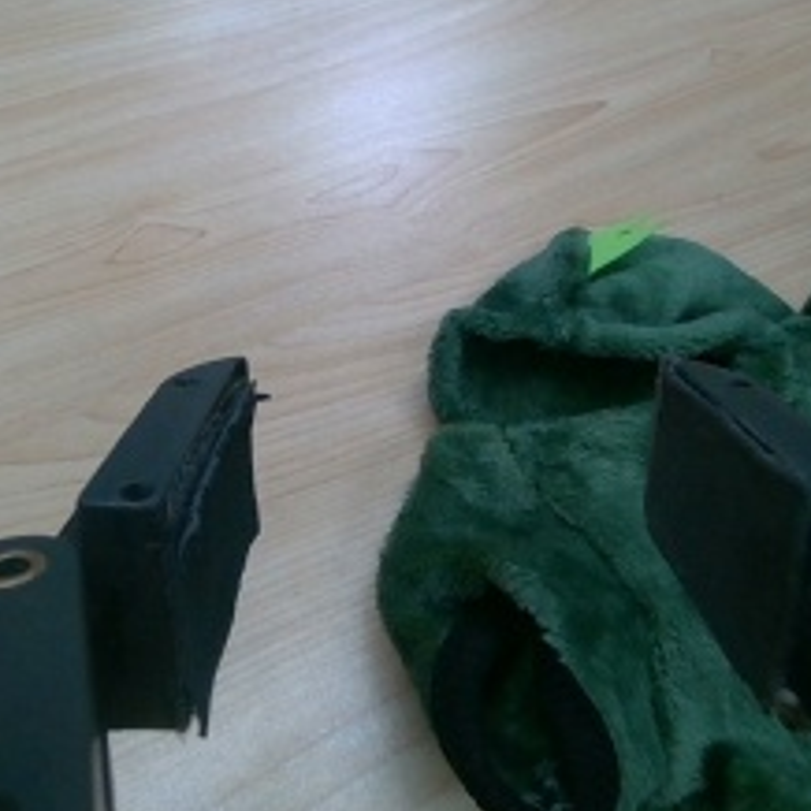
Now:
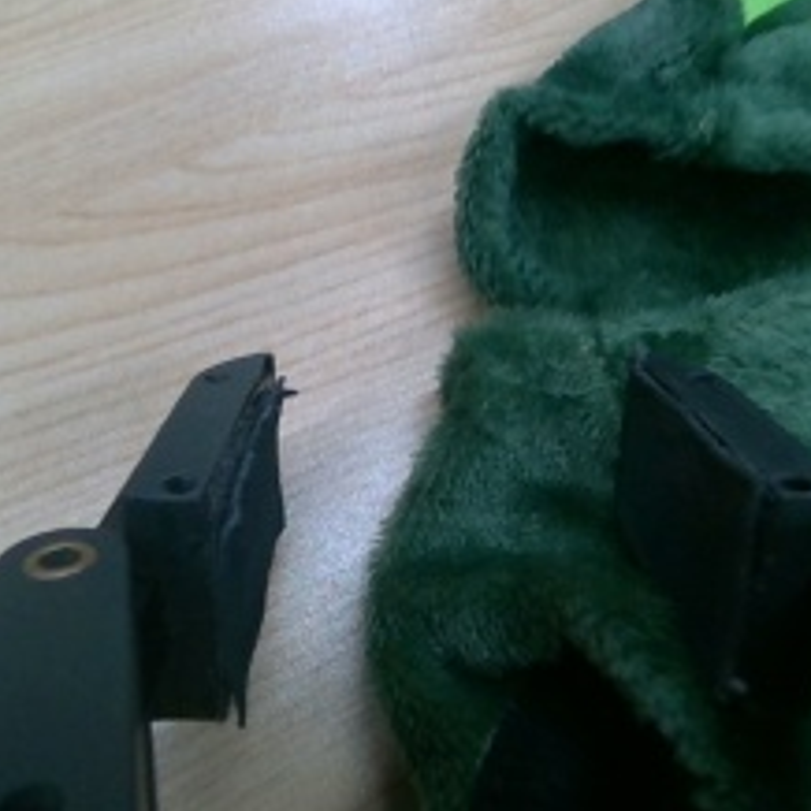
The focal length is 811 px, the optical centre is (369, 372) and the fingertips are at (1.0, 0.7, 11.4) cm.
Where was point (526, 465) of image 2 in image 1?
[464, 496]
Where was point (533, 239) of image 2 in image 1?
[477, 393]
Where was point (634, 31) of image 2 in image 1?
[533, 272]
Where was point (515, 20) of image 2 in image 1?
[470, 256]
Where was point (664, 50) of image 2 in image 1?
[545, 287]
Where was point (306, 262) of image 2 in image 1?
[341, 401]
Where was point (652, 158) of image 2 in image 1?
[538, 348]
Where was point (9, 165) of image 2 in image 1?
[160, 342]
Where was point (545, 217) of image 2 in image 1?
[485, 379]
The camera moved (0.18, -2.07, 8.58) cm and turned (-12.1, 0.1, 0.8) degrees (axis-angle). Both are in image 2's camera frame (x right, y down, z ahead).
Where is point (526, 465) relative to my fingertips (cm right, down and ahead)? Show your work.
In image 1: (464, 496)
Lens distortion: small
Without the rotation = (464, 496) rotated by (12.1, -0.1, -0.8) degrees = (462, 322)
Shift in y = 322 - 465 = -143 px
Pixels from centre = 322 - 372 = -50 px
Depth = (focal length * move down - pixels from centre * move ahead) / shift = (811 * (-2.07) - (-50) * 8.58) / (-143) = (-1678.77 - (-429)) / (-143) = -1249.77 / (-143) = 8.7 cm
Right of the camera = (x - centre x) * depth / focal length = (526 - 369) * 8.7 / 811 = 1.7 cm
Down from the camera = (y - centre y) * depth / focal length = (465 - 372) * 8.7 / 811 = 1.0 cm
Offset = (right, down, depth) - fingertips = (1.7, 1.0, 8.7) - (1.0, 0.7, 11.4) = (0.7, 0.3, -2.7) cm
Between the fingers? maybe
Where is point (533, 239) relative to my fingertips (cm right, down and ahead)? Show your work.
In image 1: (477, 393)
Lens distortion: small
Without the rotation = (477, 393) rotated by (12.1, -0.1, -0.8) degrees = (476, 218)
Shift in x = 476 - 533 = -57 px
Pixels from centre = 476 - 369 = 107 px
Depth = (focal length * move right - pixels from centre * move ahead) / shift = (811 * 0.18 - 107 * 8.58) / (-57) = (145.98 - 918.06) / (-57) = -772.08 / (-57) = 13.5 cm
Right of the camera = (x - centre x) * depth / focal length = (533 - 369) * 13.5 / 811 = 2.7 cm
Down from the camera = (y - centre y) * depth / focal length = (239 - 372) * 13.5 / 811 = -2.2 cm
Offset = (right, down, depth) - fingertips = (2.7, -2.2, 13.5) - (1.0, 0.7, 11.4) = (1.7, -2.9, 2.1) cm
Between the fingers? no
